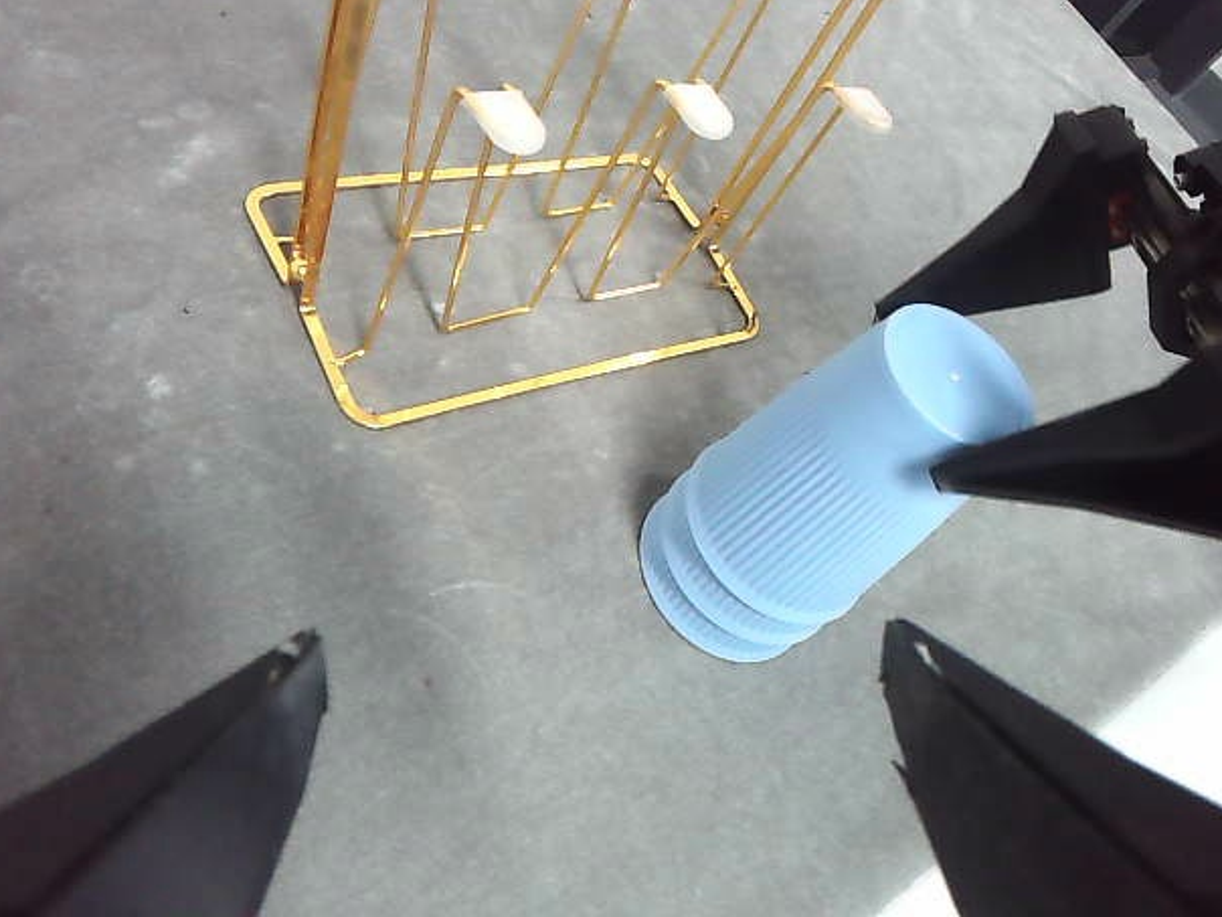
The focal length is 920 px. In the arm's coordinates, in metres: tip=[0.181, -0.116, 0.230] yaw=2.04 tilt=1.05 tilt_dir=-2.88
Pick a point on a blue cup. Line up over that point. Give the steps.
Blue cup: at (790, 517)
Going straight down, the gripper lands: below the image
Error right in the image ≈ 0.108 m
Error up in the image ≈ 0.115 m
Image right, in the arm's axes = (cos(yaw), sin(yaw)) = (cos(2.04), sin(2.04)) = (-0.452, 0.892)
Image up, in the arm's axes = (-sin(yaw), cos(yaw)) = (-0.892, -0.452)
Move = error right × image right + error up × image up = 0.108 × (-0.452, 0.892) + 0.115 × (-0.892, -0.452) = (-0.151, 0.044) m
Target = tip + move = (0.181, -0.116) + (-0.151, 0.044) = (0.030, -0.072) m
Distance to move = √((-0.151)² + 0.044²) = 0.157 m
Lined up to begin with (within 0.02 m)? 0.157 ≥ 0.02, so no
